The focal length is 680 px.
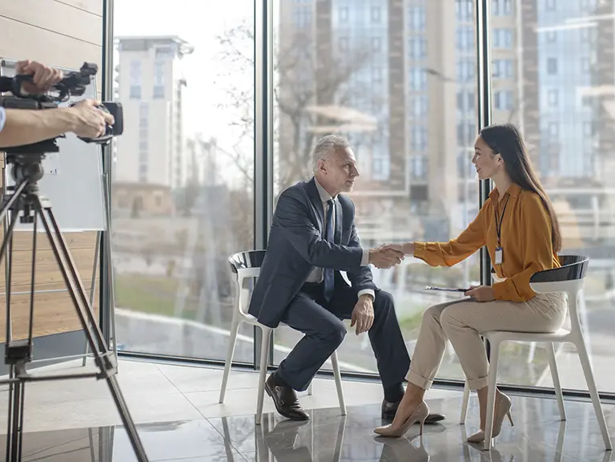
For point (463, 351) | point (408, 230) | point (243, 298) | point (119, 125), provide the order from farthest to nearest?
1. point (408, 230)
2. point (243, 298)
3. point (463, 351)
4. point (119, 125)

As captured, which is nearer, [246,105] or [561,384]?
[561,384]

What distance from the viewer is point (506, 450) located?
8.54 feet

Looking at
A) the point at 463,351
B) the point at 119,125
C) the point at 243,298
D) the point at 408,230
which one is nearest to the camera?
the point at 119,125

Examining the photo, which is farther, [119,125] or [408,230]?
[408,230]

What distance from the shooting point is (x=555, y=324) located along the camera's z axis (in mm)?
2677

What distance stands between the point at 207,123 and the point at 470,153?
1.70 metres

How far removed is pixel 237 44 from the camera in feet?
14.3

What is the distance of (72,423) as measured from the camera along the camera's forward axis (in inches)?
117

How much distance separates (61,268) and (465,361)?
5.25 ft

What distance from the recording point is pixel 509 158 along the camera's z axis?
281cm

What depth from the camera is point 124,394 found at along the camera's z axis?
3547mm

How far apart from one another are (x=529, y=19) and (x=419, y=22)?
603mm

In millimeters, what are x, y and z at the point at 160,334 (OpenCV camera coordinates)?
(-1001, 706, 4588)

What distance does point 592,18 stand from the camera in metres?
3.57

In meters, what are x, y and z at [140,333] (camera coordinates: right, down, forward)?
(-1.15, 0.70, 4.64)

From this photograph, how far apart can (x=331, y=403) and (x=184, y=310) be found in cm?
151

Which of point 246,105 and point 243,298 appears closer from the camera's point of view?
point 243,298

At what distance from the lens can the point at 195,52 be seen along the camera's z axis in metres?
4.46

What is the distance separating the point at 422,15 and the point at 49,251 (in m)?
2.68

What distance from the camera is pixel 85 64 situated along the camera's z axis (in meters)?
1.82

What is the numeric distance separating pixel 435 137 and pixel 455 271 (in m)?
0.77

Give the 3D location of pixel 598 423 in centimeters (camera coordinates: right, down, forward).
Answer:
(116, 77, 273)
